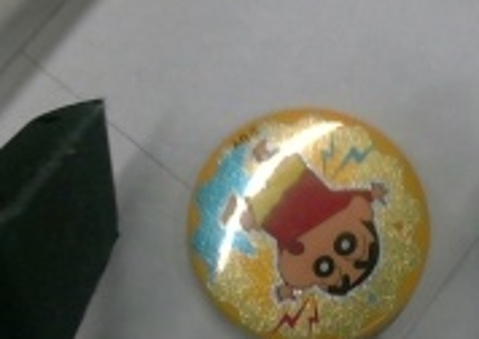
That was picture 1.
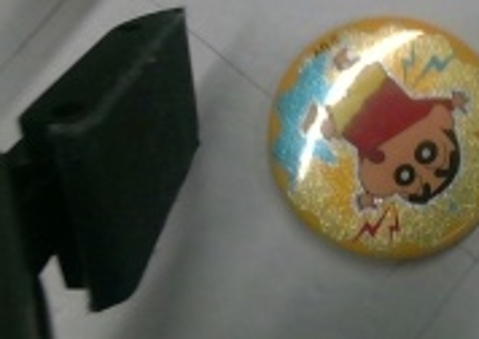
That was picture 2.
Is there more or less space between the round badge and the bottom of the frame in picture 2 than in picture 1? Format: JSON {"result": "more"}
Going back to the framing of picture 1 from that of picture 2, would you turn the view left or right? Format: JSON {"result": "right"}
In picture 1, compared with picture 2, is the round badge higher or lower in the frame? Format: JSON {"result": "lower"}
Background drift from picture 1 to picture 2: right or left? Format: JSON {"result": "right"}
